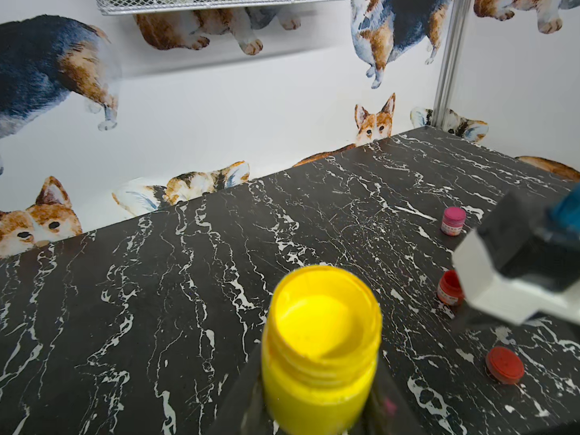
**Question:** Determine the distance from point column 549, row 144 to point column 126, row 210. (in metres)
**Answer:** 0.991 metres

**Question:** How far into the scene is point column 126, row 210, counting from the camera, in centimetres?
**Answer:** 61.4 centimetres

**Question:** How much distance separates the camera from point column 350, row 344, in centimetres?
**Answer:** 6.5 centimetres

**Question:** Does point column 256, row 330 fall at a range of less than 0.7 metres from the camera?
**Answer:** yes

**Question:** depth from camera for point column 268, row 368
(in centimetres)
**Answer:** 7.2 centimetres

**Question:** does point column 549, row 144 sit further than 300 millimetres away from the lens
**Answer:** yes

